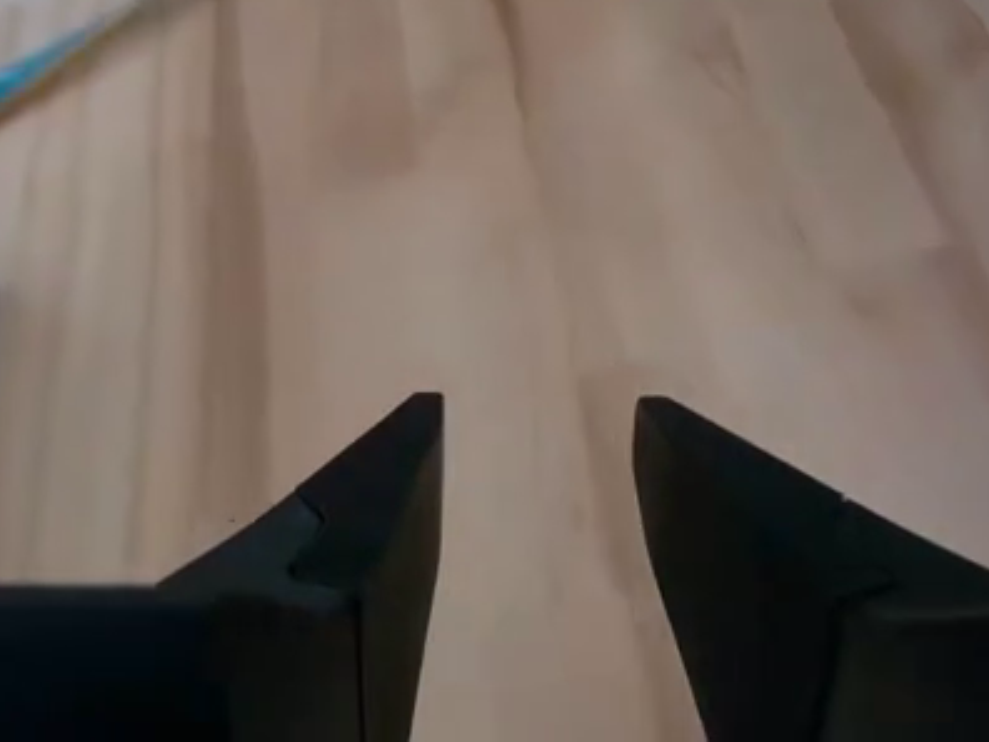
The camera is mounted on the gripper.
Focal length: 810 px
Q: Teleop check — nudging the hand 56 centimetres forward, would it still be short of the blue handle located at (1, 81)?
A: no
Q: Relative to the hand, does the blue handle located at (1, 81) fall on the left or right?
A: left
